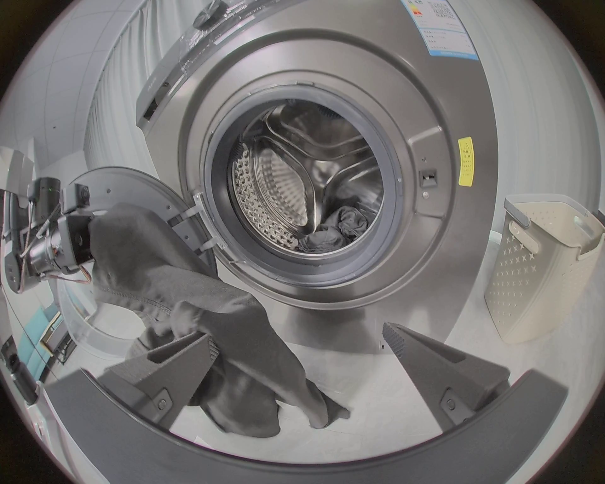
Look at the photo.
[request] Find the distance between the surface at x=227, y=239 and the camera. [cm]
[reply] 32 cm
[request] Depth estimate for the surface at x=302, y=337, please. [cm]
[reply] 44 cm
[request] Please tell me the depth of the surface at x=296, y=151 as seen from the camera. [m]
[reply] 0.45 m
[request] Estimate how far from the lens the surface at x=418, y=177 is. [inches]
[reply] 6 in
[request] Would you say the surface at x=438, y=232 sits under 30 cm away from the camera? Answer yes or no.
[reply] yes
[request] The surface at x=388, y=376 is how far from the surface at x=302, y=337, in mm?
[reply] 268 mm
